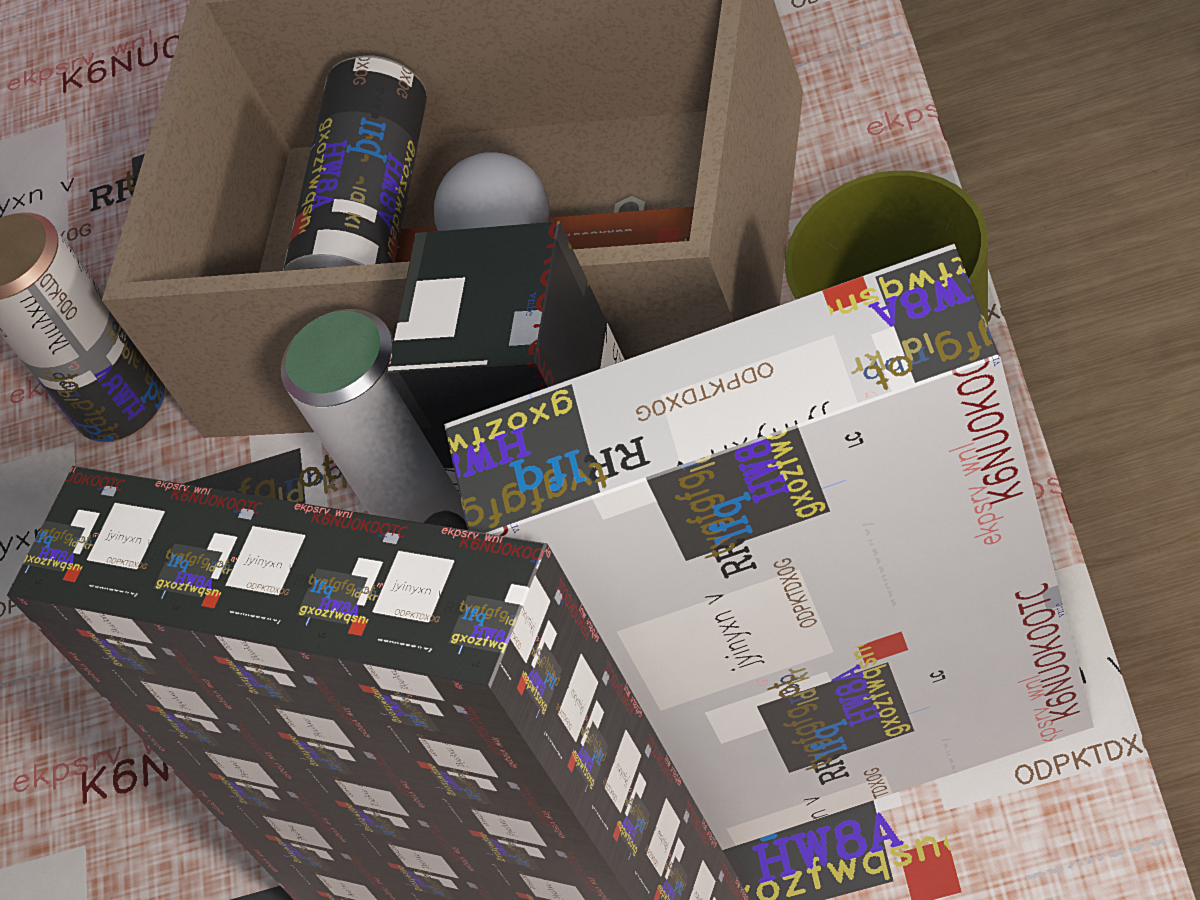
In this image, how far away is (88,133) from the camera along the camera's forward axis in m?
1.413

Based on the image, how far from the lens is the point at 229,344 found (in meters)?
1.183

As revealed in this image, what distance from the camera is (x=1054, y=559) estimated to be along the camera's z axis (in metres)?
1.081

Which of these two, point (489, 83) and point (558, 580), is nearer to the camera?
point (558, 580)

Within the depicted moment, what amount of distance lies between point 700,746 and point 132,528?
254 millimetres

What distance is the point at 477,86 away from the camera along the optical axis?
1.290 metres

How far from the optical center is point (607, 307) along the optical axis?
1116mm

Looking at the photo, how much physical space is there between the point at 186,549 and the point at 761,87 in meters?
0.461

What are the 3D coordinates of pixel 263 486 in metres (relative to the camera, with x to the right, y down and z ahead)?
(-0.170, 0.018, 1.231)

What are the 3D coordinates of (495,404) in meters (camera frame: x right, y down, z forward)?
(-0.044, -0.019, 1.021)

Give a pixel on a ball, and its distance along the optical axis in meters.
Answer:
(490,194), 1.167 meters

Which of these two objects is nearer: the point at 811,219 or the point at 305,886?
the point at 305,886

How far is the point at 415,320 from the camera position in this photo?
1.022 meters

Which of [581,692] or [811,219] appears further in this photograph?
[811,219]

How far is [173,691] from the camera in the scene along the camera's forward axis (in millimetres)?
881

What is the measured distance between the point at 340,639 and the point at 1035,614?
294 mm

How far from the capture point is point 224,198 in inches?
50.14

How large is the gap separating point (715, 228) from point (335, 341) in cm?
17.7
